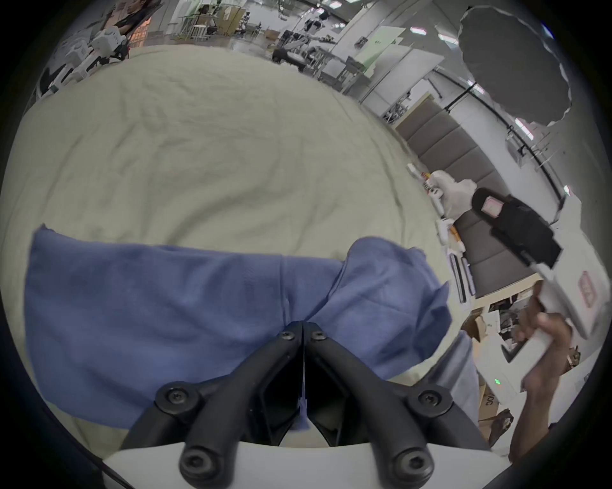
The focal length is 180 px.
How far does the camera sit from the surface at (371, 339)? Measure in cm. 12.8 cm.
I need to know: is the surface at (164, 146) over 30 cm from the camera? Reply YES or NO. NO.
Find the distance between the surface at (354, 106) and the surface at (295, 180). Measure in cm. 78.2 cm.
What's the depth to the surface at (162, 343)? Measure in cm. 8.0 cm.
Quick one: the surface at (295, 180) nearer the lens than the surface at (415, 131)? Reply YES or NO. YES.
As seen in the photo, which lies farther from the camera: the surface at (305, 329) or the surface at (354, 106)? The surface at (354, 106).
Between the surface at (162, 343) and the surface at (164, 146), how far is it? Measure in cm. 18.8 cm.
